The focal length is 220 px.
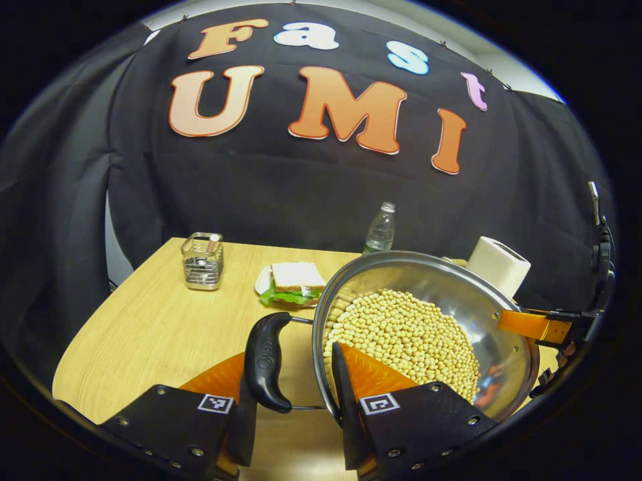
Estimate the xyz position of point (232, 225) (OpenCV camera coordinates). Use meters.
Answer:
(-0.297, -0.059, 0.673)

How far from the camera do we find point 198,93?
0.444m

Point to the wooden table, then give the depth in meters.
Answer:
(148, 334), 0.226 meters

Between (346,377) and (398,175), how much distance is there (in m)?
0.694

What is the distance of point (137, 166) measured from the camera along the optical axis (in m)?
0.532

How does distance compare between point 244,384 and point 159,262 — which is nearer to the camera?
point 244,384

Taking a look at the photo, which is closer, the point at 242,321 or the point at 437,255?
the point at 242,321

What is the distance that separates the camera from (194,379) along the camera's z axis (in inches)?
2.90

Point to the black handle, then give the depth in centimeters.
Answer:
[265, 361], 9.4 centimeters

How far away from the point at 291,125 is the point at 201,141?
29.1cm

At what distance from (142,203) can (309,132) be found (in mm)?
686

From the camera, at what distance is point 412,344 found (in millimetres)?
171

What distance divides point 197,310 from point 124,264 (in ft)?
2.140

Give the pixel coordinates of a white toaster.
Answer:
(497, 264)

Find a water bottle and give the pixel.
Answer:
(380, 228)

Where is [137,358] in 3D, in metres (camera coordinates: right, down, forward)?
(-0.260, 0.199, 0.174)

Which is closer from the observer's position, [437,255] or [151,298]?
[151,298]

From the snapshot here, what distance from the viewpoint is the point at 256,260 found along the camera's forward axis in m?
0.536

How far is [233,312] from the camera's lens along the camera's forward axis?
1.130 feet

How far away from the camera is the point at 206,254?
0.362 metres

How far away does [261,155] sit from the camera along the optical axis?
0.580 m

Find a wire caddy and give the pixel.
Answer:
(202,260)

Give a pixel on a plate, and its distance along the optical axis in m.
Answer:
[262, 282], 0.440 m
